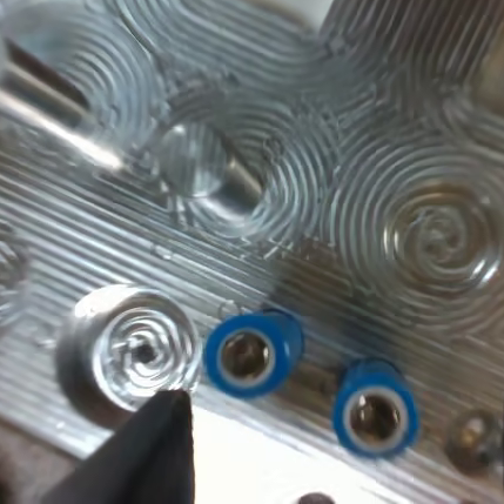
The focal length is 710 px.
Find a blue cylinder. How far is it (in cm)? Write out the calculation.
Pixel: (255, 350)
Endpoints: (247, 313), (261, 394)
Span in pixels = sqrt((261 - 247)^2 + (394 - 313)^2) = 82 px
Actual span: about 1.7 cm
Distance = focal length * actual span / span in pixels = 710 * 1.7 / 82 = 14.7 cm
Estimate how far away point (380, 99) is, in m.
0.195
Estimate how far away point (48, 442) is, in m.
0.199
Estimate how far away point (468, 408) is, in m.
0.191
